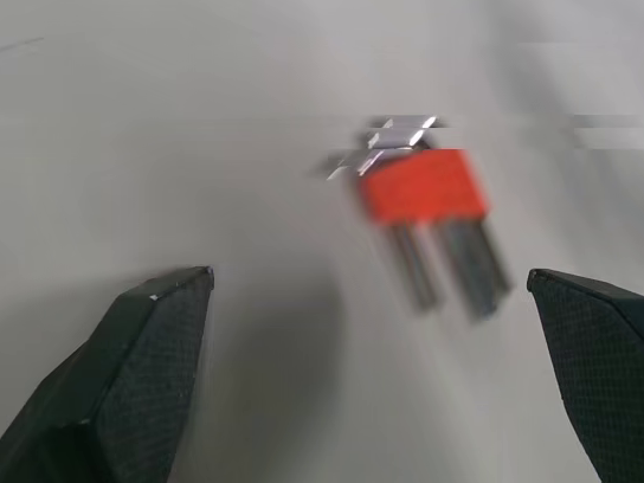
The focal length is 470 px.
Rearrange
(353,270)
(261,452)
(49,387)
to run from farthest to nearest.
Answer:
(353,270)
(261,452)
(49,387)

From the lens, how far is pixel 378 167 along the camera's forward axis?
14.7cm

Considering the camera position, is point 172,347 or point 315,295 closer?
point 172,347

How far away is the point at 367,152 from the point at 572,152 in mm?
122

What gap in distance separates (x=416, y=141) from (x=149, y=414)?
123 millimetres

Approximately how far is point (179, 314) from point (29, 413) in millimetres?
28

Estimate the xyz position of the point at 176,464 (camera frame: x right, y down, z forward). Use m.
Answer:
(-0.027, 0.042, 0.087)

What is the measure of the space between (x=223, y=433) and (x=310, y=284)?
4.2 cm

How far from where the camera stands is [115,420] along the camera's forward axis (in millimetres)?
60

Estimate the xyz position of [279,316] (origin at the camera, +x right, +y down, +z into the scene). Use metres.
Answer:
(-0.010, 0.018, 0.112)

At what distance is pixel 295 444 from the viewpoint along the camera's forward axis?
0.329 feet

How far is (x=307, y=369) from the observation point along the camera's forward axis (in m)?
0.110

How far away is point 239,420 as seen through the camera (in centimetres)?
9.7

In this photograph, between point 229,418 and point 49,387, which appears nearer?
point 49,387

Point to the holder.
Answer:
[422, 186]

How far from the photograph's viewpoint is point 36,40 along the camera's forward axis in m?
0.112

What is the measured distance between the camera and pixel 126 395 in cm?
6.2

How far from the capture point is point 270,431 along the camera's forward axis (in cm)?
9.9
